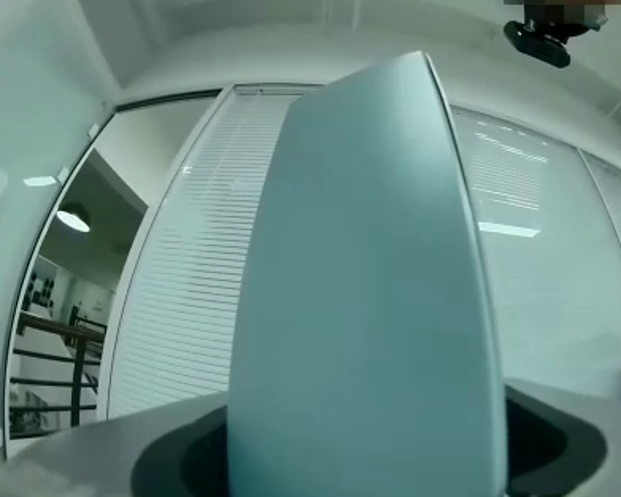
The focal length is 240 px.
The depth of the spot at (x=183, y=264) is 0.770m.
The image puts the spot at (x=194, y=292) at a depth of 0.725m.
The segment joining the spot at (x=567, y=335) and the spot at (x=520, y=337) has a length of 0.235m.
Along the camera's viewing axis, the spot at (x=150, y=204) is 0.912m out.
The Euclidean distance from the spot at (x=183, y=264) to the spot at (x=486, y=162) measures 1.251m.
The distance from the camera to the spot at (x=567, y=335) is 0.498m.
